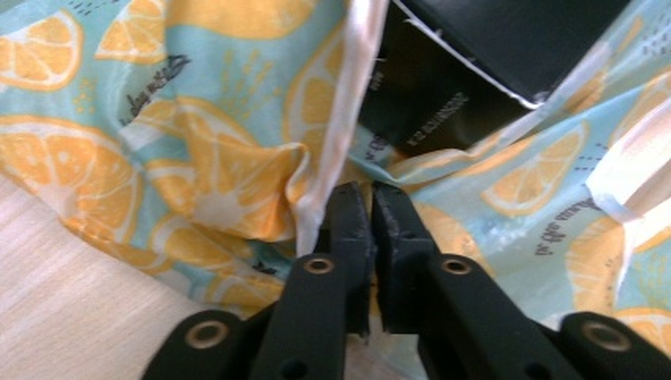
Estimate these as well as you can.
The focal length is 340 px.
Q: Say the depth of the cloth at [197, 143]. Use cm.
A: 8.4 cm
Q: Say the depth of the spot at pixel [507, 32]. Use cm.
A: 7.4 cm
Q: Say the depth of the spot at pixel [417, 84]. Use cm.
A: 8.5 cm
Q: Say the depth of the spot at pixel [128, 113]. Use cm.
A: 8.7 cm
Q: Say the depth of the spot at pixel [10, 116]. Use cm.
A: 9.4 cm
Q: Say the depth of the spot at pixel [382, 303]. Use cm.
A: 8.0 cm
